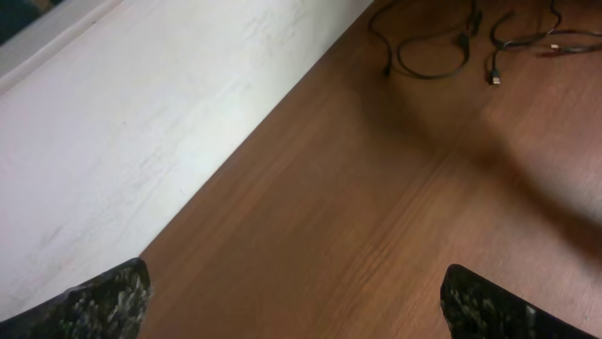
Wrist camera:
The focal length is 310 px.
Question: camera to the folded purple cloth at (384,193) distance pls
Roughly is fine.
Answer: No folded purple cloth visible.

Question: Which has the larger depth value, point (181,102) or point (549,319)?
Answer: Point (181,102).

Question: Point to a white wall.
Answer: (141,141)

